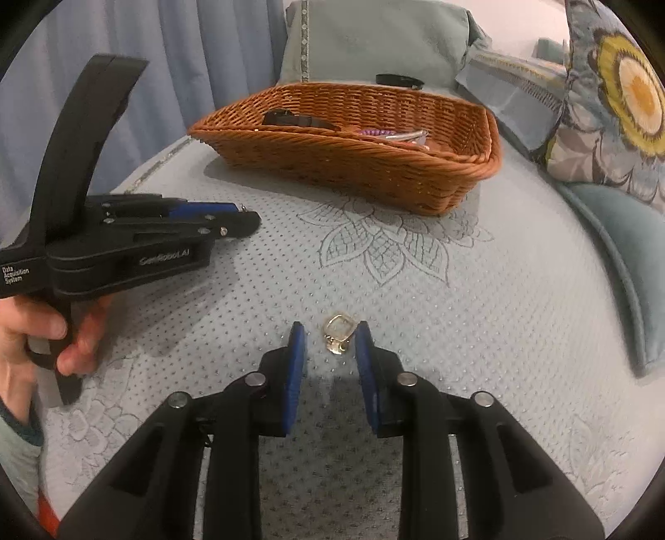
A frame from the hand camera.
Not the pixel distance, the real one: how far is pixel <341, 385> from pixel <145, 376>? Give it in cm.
about 11.5 cm
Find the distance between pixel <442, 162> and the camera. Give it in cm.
about 12.0 cm
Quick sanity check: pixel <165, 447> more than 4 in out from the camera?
no
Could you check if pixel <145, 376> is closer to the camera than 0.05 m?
no
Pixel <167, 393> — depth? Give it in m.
about 0.107 m
